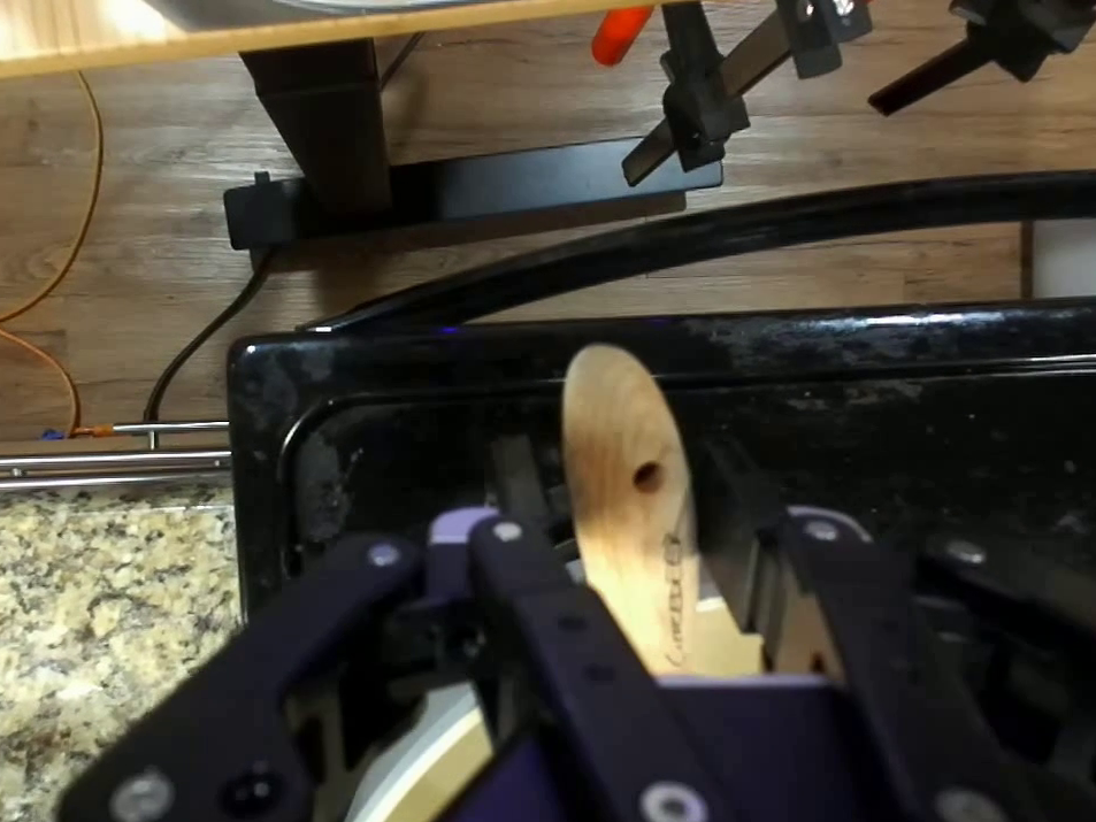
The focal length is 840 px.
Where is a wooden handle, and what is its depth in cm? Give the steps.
Pixel: (627, 469)
Edges: (579, 545), (693, 501)
Size in pixels = √((693 − 579)² + (545 − 501)²) = 122 px
Real size ≈ 2.3 cm
Depth = focal length × real size ÷ size in pixels = 840 × 2.3 ÷ 122 = 15.8 cm
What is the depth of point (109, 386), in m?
1.171
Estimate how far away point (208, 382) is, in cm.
118.1
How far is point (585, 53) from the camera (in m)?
1.185
